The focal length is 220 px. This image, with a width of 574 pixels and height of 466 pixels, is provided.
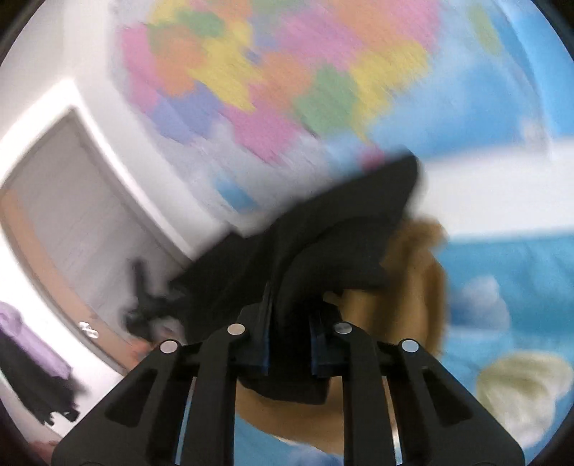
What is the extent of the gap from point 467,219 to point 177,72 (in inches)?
19.25

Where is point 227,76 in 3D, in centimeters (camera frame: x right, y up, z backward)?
(-8.2, 20.8, -24.0)

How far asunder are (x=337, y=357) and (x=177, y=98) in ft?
1.368

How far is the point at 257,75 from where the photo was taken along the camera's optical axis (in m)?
0.226

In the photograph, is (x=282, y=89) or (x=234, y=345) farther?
(x=282, y=89)

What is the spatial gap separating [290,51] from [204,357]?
274mm

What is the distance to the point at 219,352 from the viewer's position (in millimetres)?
64

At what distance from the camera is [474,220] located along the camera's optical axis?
0.735 feet

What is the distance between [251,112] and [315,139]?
96 millimetres

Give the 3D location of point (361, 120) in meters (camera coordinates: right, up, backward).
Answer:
(0.084, 0.125, -0.221)

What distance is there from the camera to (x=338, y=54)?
173mm

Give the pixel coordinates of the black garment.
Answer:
(323, 247)

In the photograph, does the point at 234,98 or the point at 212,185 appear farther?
the point at 212,185

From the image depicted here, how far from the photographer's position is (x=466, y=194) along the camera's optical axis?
21.1 cm

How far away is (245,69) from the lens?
0.733ft

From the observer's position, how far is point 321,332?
0.079 metres

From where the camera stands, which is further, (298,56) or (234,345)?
(298,56)

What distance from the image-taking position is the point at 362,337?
0.228ft
